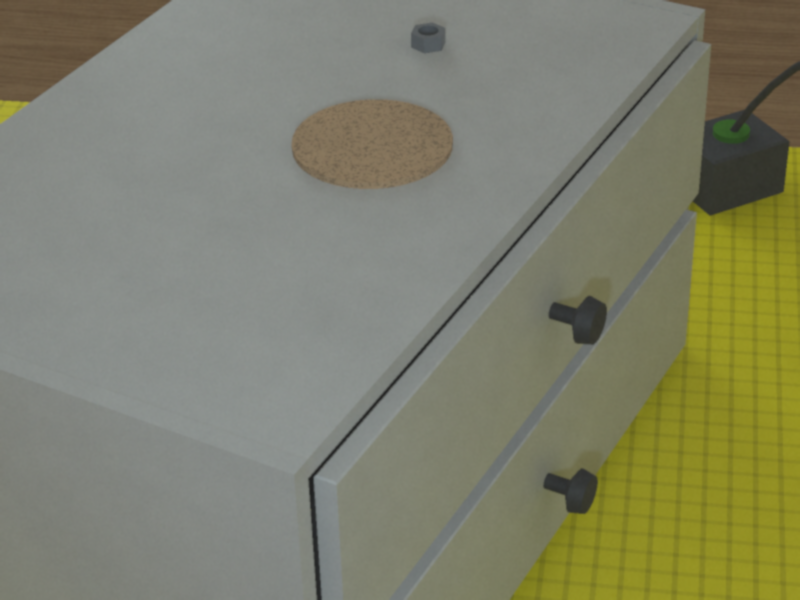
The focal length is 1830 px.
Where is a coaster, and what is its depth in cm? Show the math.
Pixel: (372, 144)
Edge pixels: (291, 144), (452, 144)
Size in pixels = 452 − 291 = 161 px
Real size ≈ 9.1 cm
Distance = focal length × real size / size in pixels = 1830 × 9.1 / 161 = 103.4 cm
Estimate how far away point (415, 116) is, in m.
1.055
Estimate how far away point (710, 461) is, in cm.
121.1
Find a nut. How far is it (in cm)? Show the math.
Pixel: (428, 37)
Edge pixels: (411, 38), (445, 38)
Size in pixels = 445 − 411 = 34 px
Real size ≈ 2.1 cm
Distance = focal length × real size / size in pixels = 1830 × 2.1 / 34 = 113.0 cm
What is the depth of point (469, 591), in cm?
102.7
